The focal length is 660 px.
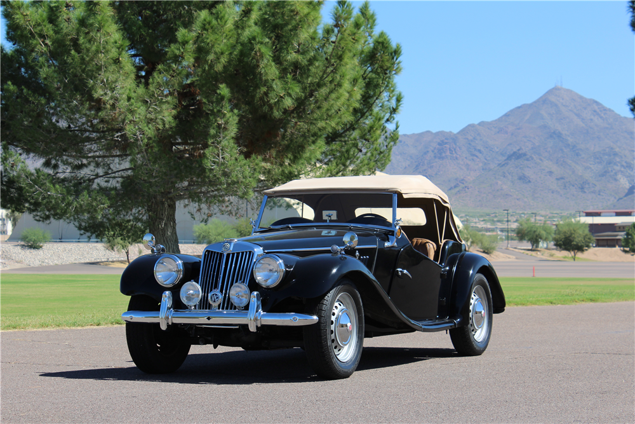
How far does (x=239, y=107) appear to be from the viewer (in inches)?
687

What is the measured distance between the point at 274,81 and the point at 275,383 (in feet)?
39.1

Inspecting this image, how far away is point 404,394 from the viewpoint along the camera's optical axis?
17.1ft

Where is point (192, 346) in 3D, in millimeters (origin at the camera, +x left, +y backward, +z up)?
(1678, -8844, -1802)

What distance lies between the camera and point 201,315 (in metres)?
5.64

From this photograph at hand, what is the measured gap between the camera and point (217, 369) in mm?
6672

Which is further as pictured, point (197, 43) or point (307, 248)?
point (197, 43)

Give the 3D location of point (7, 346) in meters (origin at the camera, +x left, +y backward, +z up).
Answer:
(3.89, -8.30, -1.69)

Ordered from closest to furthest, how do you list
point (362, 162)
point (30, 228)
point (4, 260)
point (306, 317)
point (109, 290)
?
point (306, 317)
point (362, 162)
point (109, 290)
point (4, 260)
point (30, 228)

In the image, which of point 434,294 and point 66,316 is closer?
point 434,294

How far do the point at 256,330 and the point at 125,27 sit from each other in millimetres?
14044

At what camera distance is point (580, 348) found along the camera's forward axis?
829 centimetres

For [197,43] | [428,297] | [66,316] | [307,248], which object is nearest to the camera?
[307,248]

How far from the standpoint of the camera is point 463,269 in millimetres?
8055

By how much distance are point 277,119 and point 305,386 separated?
41.9 feet

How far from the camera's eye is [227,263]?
608cm

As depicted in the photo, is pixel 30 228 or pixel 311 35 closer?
pixel 311 35

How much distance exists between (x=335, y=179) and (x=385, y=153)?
12.7 metres

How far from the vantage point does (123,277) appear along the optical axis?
648 centimetres

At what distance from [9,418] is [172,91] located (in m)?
13.5

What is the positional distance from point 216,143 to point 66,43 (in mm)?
4200

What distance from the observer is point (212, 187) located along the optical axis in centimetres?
1739

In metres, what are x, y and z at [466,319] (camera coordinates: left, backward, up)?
(-1.75, -7.75, -1.26)
